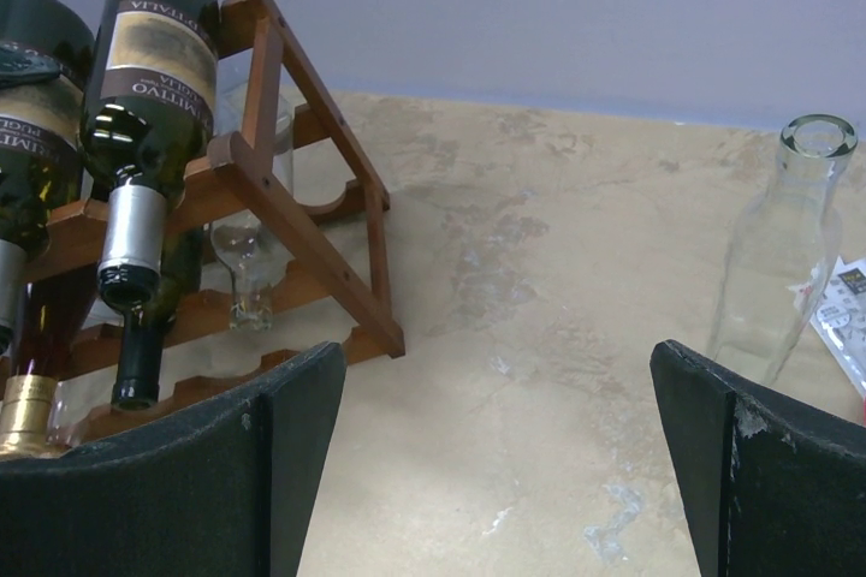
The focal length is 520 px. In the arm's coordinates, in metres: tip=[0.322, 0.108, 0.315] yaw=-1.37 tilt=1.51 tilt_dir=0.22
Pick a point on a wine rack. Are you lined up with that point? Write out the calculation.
Wine rack: pixel (232, 183)
Spot straight below the gripper: (599, 541)
Error right in the image ≈ -0.179 m
Error up in the image ≈ 0.164 m
Image right, in the arm's axes = (cos(yaw), sin(yaw)) = (cos(-1.37), sin(-1.37)) = (0.199, -0.980)
Image up, in the arm's axes = (-sin(yaw), cos(yaw)) = (0.980, 0.199)
Move = error right · image right + error up · image up = -0.179 · (0.199, -0.980) + 0.164 · (0.980, 0.199) = (0.125, 0.208) m
Goal = tip + move = (0.322, 0.108) + (0.125, 0.208) = (0.447, 0.316) m
Length of the move = √(0.125² + 0.208²) = 0.243 m
Lined up (within 0.02 m)? 0.243 ≥ 0.02, so no
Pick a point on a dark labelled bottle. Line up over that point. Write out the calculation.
Dark labelled bottle: pixel (150, 317)
Spot straight below the gripper: (599, 541)
Error right in the image ≈ -0.323 m
Error up in the image ≈ 0.149 m
Image right, in the arm's axes = (cos(yaw), sin(yaw)) = (cos(-1.37), sin(-1.37)) = (0.199, -0.980)
Image up, in the arm's axes = (-sin(yaw), cos(yaw)) = (0.980, 0.199)
Move = error right · image right + error up · image up = -0.323 · (0.199, -0.980) + 0.149 · (0.980, 0.199) = (0.082, 0.346) m
Goal = tip + move = (0.322, 0.108) + (0.082, 0.346) = (0.404, 0.454) m
Length of the move = √(0.082² + 0.346²) = 0.356 m
Lined up before moving (within 0.02 m)? 0.356 ≥ 0.02, so no
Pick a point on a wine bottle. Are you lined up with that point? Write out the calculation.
Wine bottle: pixel (150, 89)
Spot straight below the gripper: (599, 541)
Error right in the image ≈ -0.227 m
Error up in the image ≈ 0.219 m
Image right, in the arm's axes = (cos(yaw), sin(yaw)) = (cos(-1.37), sin(-1.37)) = (0.199, -0.980)
Image up, in the arm's axes = (-sin(yaw), cos(yaw)) = (0.980, 0.199)
Move = error right · image right + error up · image up = -0.227 · (0.199, -0.980) + 0.219 · (0.980, 0.199) = (0.169, 0.266) m
Goal = tip + move = (0.322, 0.108) + (0.169, 0.266) = (0.491, 0.374) m
Length of the move = √(0.169² + 0.266²) = 0.315 m
Lined up (within 0.02 m)? 0.315 ≥ 0.02, so no
